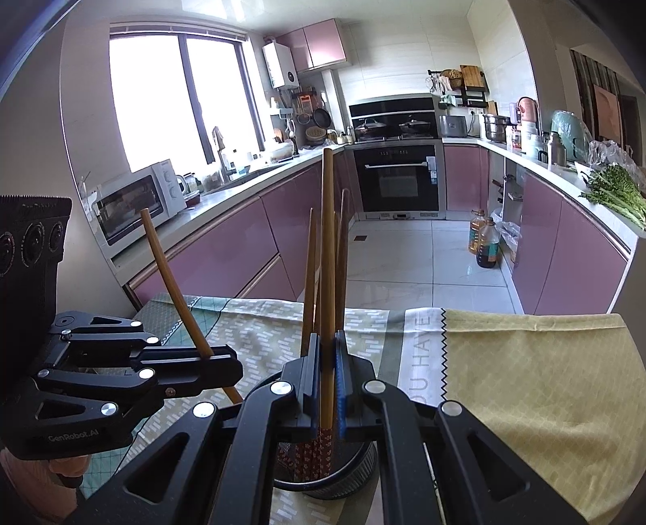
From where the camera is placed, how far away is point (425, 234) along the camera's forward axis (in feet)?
6.365

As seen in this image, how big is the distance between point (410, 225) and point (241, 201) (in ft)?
5.304

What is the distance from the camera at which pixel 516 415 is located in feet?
0.503

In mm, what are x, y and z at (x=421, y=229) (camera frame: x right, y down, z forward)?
(846, -444, 2023)

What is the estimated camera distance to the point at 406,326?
0.934 feet

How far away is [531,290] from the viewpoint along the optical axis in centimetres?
86.2

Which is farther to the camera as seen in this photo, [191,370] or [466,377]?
[466,377]

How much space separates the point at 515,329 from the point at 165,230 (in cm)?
93.5

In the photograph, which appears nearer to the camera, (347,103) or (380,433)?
(380,433)

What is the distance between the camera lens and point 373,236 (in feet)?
6.863

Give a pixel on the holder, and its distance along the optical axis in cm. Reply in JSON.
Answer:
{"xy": [323, 481], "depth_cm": 9.6}

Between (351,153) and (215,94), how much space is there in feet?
4.266

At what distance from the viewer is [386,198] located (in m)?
2.179

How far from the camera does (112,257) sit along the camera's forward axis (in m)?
0.646

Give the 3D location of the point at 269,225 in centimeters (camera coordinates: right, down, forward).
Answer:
(-26.4, -25.6, 113.8)

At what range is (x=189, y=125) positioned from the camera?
4.124 ft

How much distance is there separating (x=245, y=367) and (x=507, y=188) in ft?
5.394

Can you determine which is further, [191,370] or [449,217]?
[449,217]
